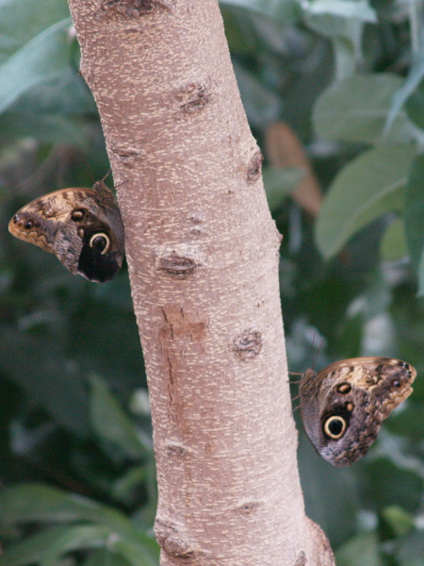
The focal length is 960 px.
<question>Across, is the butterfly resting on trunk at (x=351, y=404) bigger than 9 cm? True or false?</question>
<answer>False.</answer>
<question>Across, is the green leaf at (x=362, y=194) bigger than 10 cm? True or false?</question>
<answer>False.</answer>
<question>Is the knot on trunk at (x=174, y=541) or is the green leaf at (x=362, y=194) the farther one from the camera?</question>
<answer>green leaf</answer>
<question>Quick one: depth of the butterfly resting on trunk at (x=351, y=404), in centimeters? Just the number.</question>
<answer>50.5</answer>
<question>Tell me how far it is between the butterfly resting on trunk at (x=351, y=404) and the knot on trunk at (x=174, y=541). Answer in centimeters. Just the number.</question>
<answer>11.7</answer>
